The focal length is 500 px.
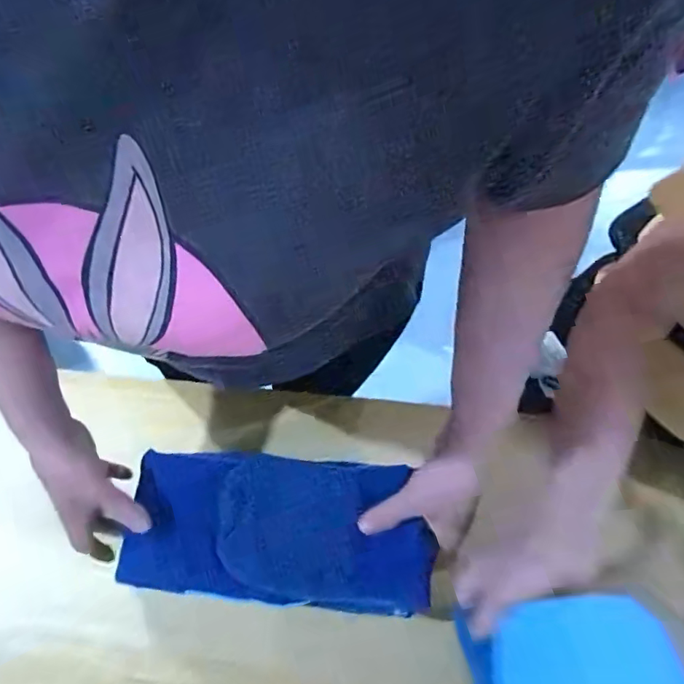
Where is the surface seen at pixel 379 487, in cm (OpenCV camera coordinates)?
(3.1, 14.0, 49.1)

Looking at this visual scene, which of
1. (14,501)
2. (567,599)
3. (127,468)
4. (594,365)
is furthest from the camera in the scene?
(14,501)

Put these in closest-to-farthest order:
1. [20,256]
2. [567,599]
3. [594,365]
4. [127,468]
[20,256]
[567,599]
[594,365]
[127,468]

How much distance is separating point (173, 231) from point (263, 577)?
1.159ft

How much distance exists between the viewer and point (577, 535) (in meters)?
0.429

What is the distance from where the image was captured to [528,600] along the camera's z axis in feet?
1.414

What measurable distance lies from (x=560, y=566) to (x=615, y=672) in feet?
0.240

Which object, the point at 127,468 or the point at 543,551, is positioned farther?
the point at 127,468

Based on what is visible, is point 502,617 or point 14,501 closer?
point 502,617

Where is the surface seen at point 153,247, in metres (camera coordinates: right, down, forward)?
(-0.079, -0.039, 0.199)

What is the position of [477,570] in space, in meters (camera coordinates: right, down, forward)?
(0.111, 0.196, 0.451)

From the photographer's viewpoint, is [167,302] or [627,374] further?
[627,374]

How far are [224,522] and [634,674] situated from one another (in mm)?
333

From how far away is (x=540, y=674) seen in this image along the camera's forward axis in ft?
1.336

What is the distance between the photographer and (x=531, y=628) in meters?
0.422

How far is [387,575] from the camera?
44.9cm

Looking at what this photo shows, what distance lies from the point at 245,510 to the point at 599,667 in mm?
300

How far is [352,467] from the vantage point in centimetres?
50.7

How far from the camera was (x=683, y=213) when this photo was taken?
40.6cm

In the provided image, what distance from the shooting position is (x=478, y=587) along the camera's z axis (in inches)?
17.62

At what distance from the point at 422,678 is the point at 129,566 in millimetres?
365

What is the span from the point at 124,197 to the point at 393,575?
1.288 ft

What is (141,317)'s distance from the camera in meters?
0.223
